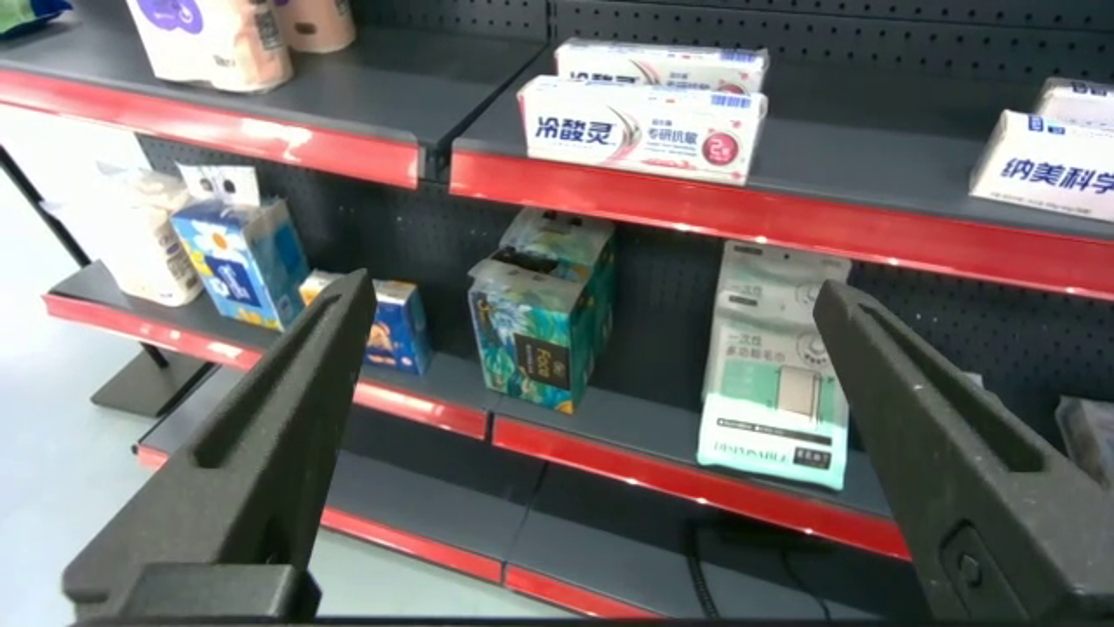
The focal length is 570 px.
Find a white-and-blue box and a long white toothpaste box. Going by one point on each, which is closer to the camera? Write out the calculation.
White-and-blue box: pixel (241, 244), depth ≈ 79.2 cm
Long white toothpaste box: pixel (651, 129), depth ≈ 45.4 cm
Comparison: 45.4 < 79.2
Closer to the camera: long white toothpaste box
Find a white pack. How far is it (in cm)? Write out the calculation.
Location: (1046, 164)
Edge pixels: (1040, 208), (1057, 121)
Span in the image = √((1057 - 1040)² + (208 - 121)²) = 89 px
Real span ≈ 6.2 cm
Distance from the camera = focal length · real span / span in the image = 570 · 6.2 / 89 = 39.7 cm
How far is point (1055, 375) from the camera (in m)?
0.780
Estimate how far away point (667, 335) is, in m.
0.882
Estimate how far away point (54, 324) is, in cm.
161.4
